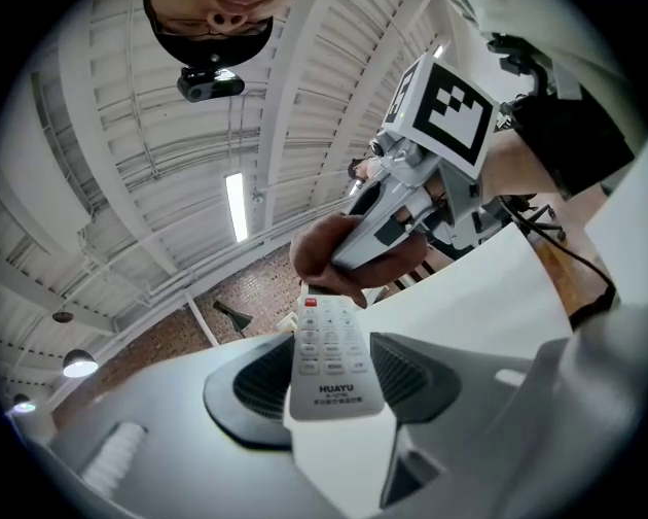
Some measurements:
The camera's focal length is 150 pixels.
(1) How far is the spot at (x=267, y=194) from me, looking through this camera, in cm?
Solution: 233.6 cm
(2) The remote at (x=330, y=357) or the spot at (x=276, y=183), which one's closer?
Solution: the remote at (x=330, y=357)
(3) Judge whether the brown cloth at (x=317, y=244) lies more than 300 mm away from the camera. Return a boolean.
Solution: false
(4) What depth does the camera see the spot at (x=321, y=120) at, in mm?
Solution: 2119 mm
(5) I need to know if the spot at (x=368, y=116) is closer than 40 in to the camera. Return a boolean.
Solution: false
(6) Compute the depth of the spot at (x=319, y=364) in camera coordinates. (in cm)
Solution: 7.8 cm
